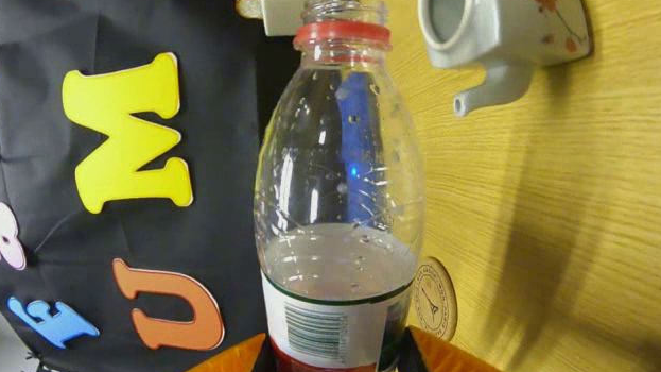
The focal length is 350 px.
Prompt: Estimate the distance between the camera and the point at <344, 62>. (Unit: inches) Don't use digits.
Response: four inches

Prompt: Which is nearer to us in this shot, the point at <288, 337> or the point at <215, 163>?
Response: the point at <288, 337>

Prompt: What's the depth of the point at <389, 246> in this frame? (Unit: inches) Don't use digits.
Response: four inches

